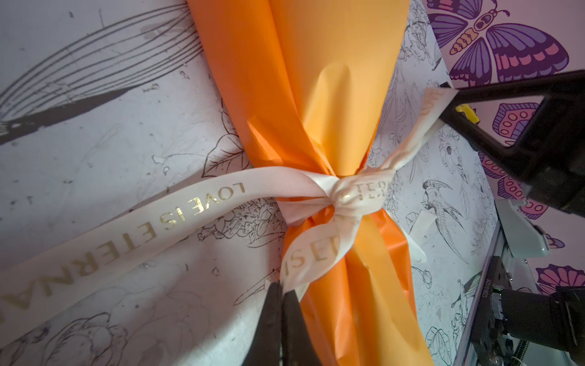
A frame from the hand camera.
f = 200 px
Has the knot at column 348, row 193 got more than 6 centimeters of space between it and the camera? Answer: Yes.
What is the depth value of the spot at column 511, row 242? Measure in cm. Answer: About 44.5 centimeters.
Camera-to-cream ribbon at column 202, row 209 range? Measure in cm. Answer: About 11.7 centimeters.
